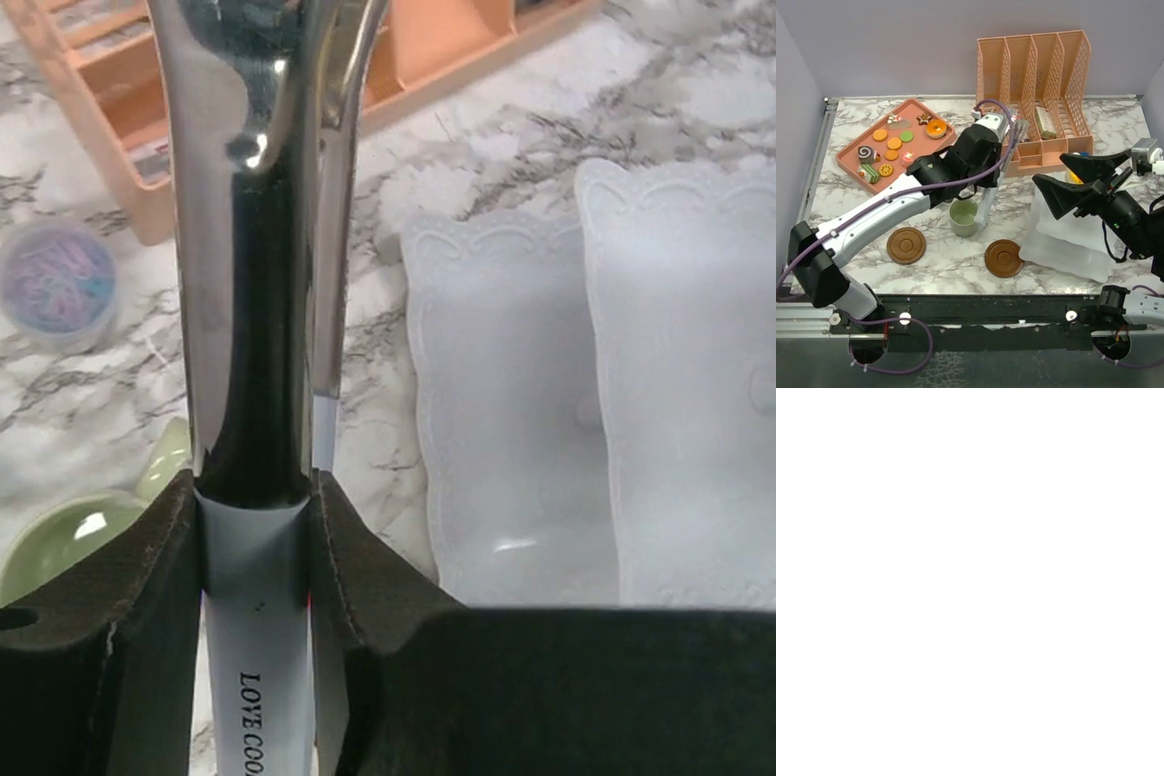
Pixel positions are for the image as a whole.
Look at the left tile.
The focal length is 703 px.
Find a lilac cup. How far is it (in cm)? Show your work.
Position in the image: (55, 284)
Edges: (2, 243), (114, 322)
Apparent size = sqrt((114 - 2)**2 + (322 - 243)**2) = 137 px
Actual size ~ 6.5 cm
Distance = focal length * actual size / apparent size = 703 * 6.5 / 137 = 33.4 cm
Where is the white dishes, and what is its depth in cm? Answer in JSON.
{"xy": [763, 243], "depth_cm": 31.4}
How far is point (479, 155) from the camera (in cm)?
43.6
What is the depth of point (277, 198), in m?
0.096
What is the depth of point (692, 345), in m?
0.298
